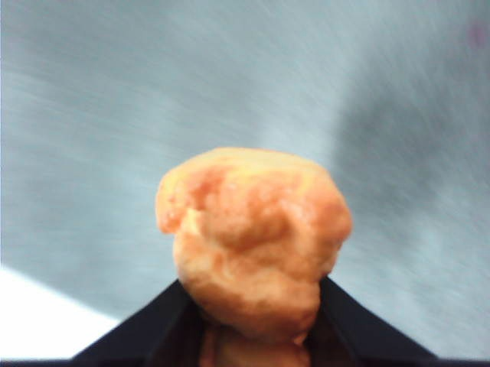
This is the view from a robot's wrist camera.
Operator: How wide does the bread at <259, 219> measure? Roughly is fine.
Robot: Approx. 48 mm
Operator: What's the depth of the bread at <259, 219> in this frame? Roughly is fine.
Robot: Approx. 78 mm
